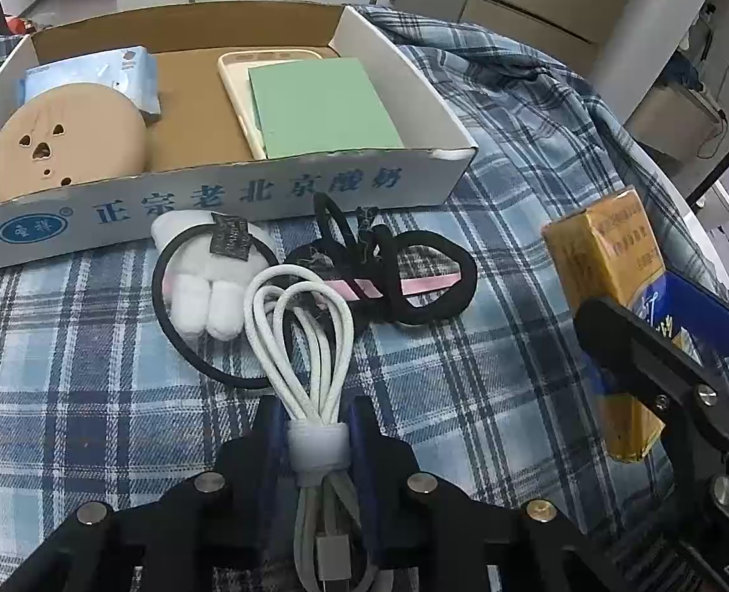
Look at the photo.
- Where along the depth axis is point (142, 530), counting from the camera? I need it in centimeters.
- 6.0 centimeters
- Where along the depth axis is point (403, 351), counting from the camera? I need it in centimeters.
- 15.4 centimeters
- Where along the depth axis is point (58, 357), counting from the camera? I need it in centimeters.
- 11.1 centimeters
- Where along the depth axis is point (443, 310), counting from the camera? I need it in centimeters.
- 15.9 centimeters
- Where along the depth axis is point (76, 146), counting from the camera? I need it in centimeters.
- 12.9 centimeters
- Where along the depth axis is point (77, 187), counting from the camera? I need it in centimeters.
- 10.2 centimeters
